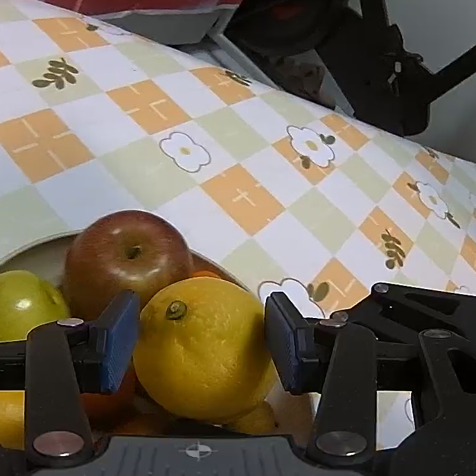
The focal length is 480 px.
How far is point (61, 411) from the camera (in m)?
0.07
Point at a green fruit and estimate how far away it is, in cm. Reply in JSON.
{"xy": [15, 300], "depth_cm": 18.9}
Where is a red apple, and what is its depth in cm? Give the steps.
Position in the image: (129, 248)
Endpoints: (64, 276), (187, 245)
Size in pixels = sqrt((187 - 64)^2 + (276 - 245)^2) = 127 px
Actual size ≈ 6.2 cm
Depth = focal length * actual size / size in pixels = 480 * 6.2 / 127 = 23.4 cm
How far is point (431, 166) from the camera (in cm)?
58.9
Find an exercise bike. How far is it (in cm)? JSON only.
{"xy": [297, 8], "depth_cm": 135.0}
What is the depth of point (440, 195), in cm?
54.1
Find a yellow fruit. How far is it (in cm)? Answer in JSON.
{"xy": [203, 365], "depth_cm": 14.7}
